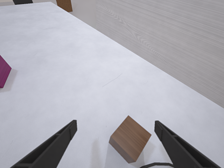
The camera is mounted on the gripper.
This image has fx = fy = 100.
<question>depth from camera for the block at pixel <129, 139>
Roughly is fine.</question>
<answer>The depth is 12 centimetres.</answer>
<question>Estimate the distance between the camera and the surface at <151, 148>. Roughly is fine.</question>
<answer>It's roughly 15 centimetres from the lens.</answer>
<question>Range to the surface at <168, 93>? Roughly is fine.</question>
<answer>The surface at <168, 93> sits about 23 centimetres away.</answer>
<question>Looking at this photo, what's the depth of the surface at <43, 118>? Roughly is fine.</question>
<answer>About 17 centimetres.</answer>
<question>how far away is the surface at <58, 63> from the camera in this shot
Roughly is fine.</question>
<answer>Roughly 25 centimetres.</answer>
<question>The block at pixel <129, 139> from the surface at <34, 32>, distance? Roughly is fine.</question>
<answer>Somewhere around 42 centimetres.</answer>
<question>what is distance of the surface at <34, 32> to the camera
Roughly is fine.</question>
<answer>Roughly 34 centimetres from the viewpoint.</answer>
